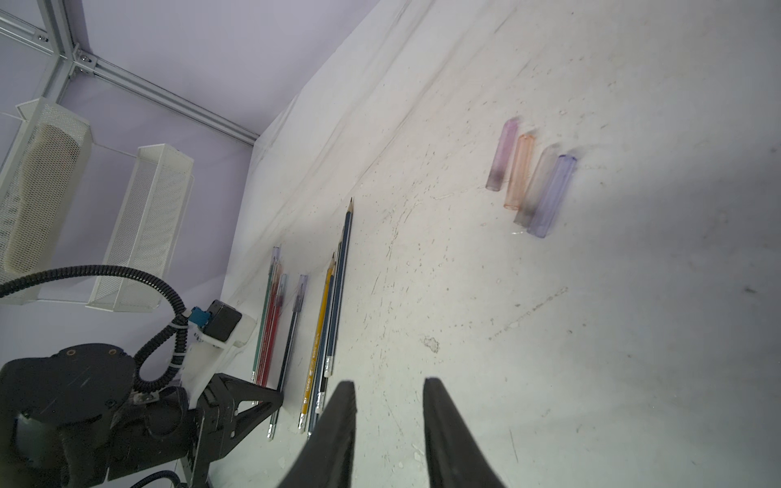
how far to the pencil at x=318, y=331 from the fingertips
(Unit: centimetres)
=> 24.2 cm
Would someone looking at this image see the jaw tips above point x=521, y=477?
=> yes
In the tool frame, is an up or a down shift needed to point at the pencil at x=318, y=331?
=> down
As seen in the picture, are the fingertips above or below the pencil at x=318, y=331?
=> below
